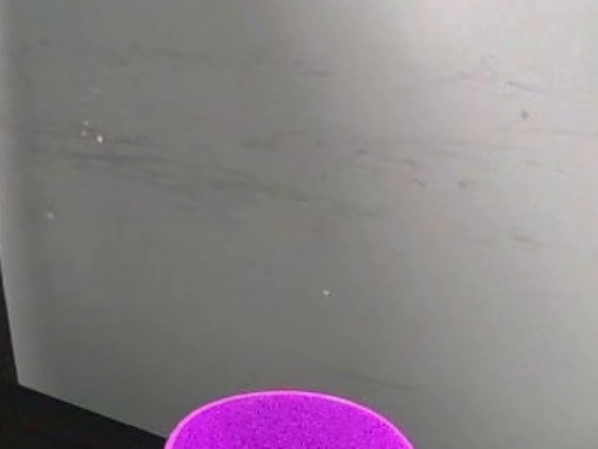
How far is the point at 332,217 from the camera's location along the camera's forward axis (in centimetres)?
74.3

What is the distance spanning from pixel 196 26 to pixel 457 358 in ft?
1.529

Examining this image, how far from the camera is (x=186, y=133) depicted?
0.800m

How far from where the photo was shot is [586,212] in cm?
64.3

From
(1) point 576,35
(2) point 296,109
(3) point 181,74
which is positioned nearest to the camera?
(1) point 576,35

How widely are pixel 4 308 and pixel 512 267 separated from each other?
2.050ft

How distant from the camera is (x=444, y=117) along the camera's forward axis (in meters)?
0.680

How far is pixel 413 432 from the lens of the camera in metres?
0.754

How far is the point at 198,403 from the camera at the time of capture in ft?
2.845

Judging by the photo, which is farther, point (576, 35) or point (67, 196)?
point (67, 196)

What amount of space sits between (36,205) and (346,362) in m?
0.478

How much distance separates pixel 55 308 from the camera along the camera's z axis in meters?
0.938

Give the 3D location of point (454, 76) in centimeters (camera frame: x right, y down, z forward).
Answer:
(14.8, -14.3, 66.9)

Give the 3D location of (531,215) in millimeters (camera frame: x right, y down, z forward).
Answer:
(219, -8, 662)

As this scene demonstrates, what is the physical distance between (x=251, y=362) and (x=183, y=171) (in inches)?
9.68

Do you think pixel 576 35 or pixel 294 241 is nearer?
pixel 576 35

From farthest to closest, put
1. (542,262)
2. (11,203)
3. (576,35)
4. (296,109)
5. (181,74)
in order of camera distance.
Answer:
(11,203) > (181,74) > (296,109) > (542,262) > (576,35)

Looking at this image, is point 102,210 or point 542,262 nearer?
point 542,262

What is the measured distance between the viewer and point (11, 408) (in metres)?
0.519

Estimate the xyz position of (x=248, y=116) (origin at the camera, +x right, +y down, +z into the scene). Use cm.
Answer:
(-5.8, -12.2, 76.4)

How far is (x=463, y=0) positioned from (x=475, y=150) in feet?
0.464

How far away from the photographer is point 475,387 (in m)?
0.715

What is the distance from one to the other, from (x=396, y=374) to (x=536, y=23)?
1.245 ft
